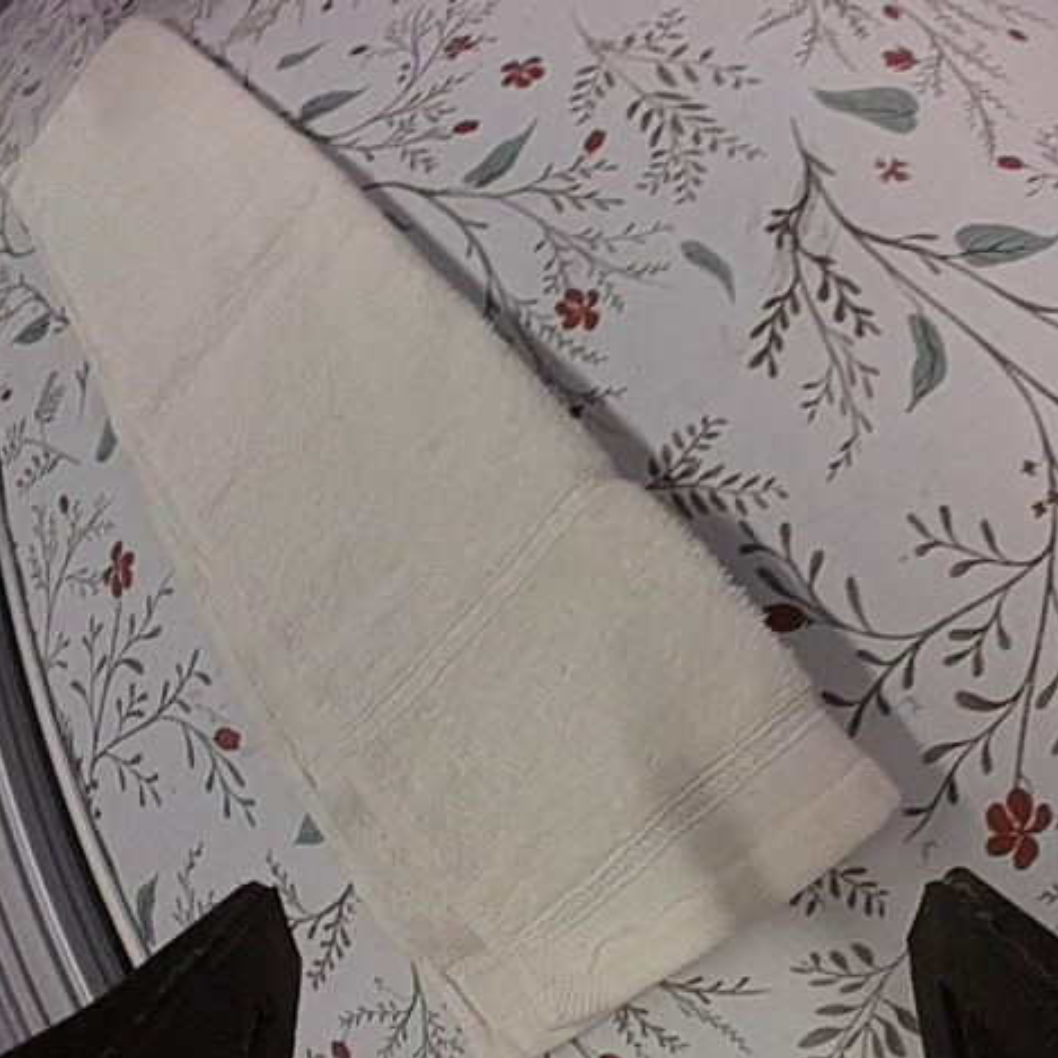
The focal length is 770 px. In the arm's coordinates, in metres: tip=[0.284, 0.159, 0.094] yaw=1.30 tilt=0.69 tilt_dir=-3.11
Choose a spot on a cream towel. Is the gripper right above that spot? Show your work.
Cream towel: pixel (558, 750)
Going straight down, the gripper lands at: (685, 831)
Offset right in the image ≈ -0.032 m
Offset up in the image ≈ 0.019 m
Image right, in the arm's axes = (cos(yaw), sin(yaw)) = (cos(1.30), sin(1.30)) = (0.267, 0.964)
Image up, in the arm's axes = (-sin(yaw), cos(yaw)) = (-0.964, 0.267)
Move = offset right × image right + offset up × image up = -0.032 × (0.267, 0.964) + 0.019 × (-0.964, 0.267) = (-0.027, -0.026) m
Target = tip + move = (0.284, 0.159) + (-0.027, -0.026) = (0.257, 0.133) m
Distance to move = √((-0.027)² + (-0.026)²) = 0.037 m
Lined up (within 0.02 m)? 0.037 ≥ 0.02, so no
